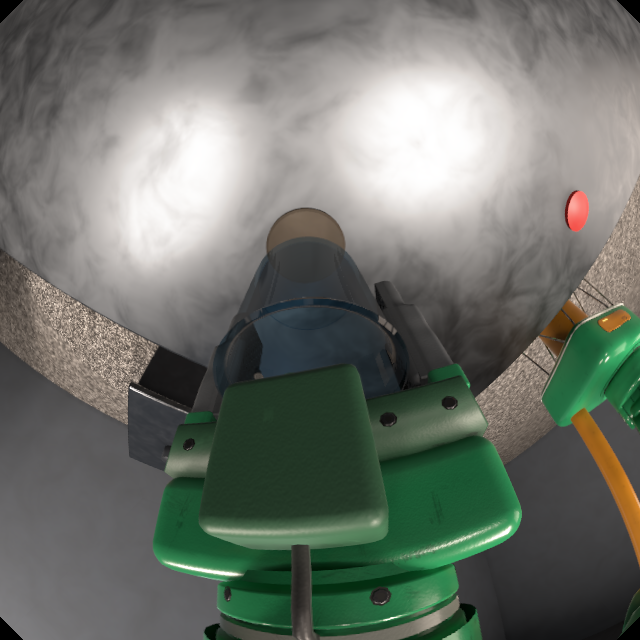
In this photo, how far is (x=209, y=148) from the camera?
0.565ft

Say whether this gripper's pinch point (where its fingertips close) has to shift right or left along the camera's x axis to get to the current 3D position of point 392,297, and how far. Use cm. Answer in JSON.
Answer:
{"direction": "right", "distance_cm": 4.0}

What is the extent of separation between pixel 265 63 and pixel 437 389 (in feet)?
0.804

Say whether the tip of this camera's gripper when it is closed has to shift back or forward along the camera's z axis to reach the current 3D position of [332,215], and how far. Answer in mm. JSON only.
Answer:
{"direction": "forward", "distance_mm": 57}

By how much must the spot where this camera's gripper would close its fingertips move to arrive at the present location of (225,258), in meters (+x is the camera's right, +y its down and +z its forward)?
(-0.085, -0.055, 0.071)

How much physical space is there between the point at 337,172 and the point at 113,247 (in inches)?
9.22

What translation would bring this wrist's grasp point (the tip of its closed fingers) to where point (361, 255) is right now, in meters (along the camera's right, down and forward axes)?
(0.042, -0.058, 0.080)

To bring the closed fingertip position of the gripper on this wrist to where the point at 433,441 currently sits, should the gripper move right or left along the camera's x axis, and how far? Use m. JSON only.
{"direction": "right", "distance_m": 0.031}

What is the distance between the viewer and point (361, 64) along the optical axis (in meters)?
0.139

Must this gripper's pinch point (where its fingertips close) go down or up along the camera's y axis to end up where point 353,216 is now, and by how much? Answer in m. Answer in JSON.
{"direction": "up", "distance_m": 0.088}

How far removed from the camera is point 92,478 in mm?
1190

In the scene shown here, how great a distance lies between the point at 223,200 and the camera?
0.654 ft

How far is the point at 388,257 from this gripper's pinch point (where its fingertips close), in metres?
0.121

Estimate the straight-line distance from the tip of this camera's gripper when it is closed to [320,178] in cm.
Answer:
12.1

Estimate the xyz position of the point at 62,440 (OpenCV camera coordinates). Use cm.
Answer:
(-203.7, 95.3, 119.9)

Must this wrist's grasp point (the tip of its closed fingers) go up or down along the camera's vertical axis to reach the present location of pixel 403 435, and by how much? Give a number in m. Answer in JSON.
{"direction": "down", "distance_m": 0.031}

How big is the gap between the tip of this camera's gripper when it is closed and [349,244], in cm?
10.3

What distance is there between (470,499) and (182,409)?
0.876m

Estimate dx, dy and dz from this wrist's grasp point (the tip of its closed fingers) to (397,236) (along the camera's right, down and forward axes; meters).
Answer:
(0.075, -0.075, 0.070)

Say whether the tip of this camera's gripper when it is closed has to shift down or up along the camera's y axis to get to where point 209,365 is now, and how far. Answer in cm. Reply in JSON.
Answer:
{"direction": "down", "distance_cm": 2.4}
